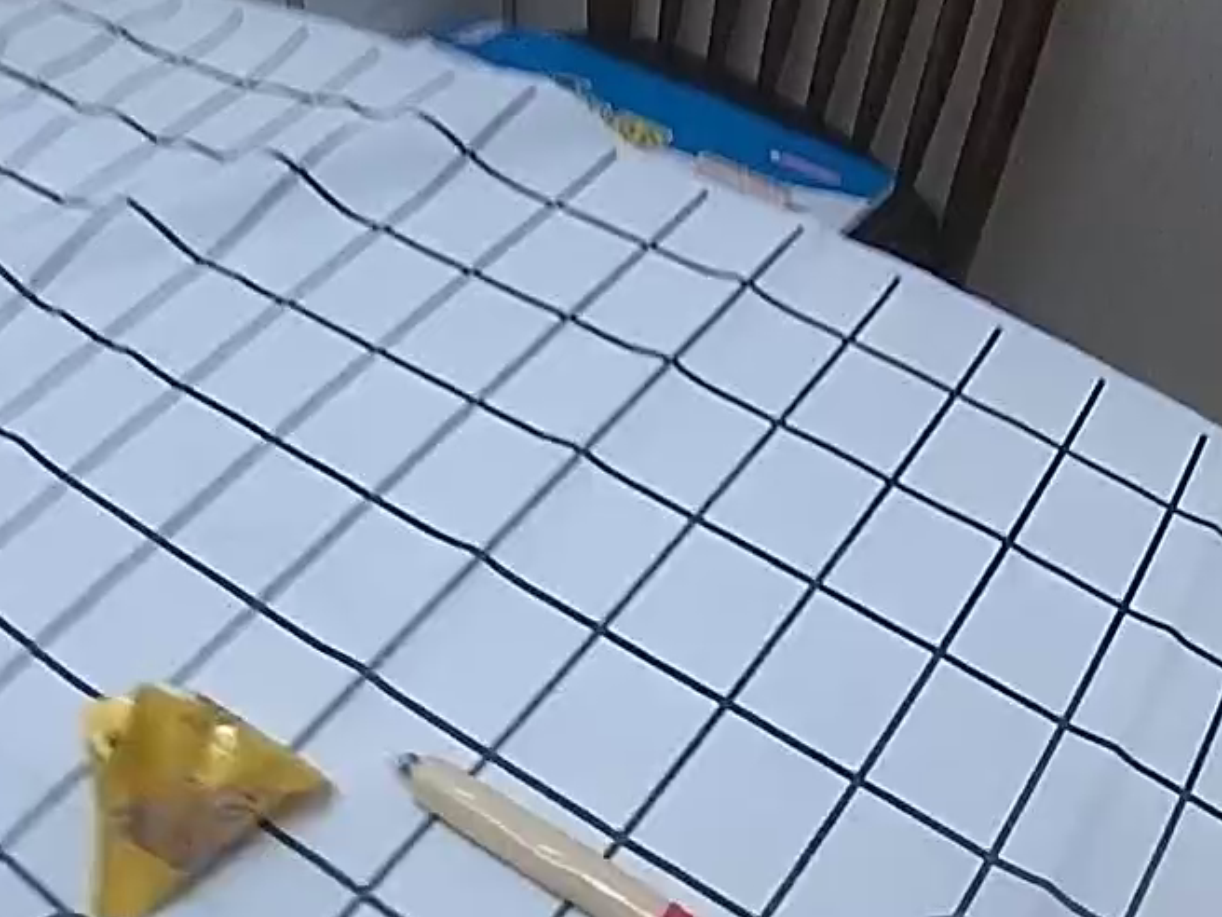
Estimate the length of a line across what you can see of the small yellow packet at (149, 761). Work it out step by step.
Physical size ≈ 4.4 cm
Edge pixels: (105, 699), (216, 856)
Size in pixels = √((216 − 105)² + (856 − 699)²) = 192 px
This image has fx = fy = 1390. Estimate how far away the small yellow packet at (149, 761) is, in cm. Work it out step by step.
Distance from the camera = focal length × physical size ÷ size in pixels = 1390 × 4.4 ÷ 192 = 31.9 cm
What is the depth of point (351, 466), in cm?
39.7
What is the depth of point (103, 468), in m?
0.395
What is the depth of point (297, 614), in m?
0.364
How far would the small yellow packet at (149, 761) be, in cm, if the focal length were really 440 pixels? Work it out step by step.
Distance from the camera = focal length × physical size ÷ size in pixels = 440 × 4.4 ÷ 192 = 10.1 cm
